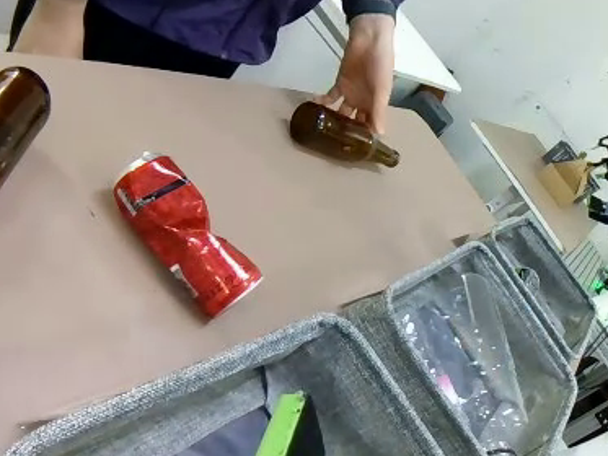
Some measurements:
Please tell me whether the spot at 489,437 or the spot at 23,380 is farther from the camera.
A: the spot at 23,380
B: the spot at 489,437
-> B
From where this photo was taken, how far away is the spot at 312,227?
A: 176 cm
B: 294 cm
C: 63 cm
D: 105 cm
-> C
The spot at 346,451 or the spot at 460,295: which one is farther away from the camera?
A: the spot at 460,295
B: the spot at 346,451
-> A
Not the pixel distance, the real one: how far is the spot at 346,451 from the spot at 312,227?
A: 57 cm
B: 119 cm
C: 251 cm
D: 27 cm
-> D
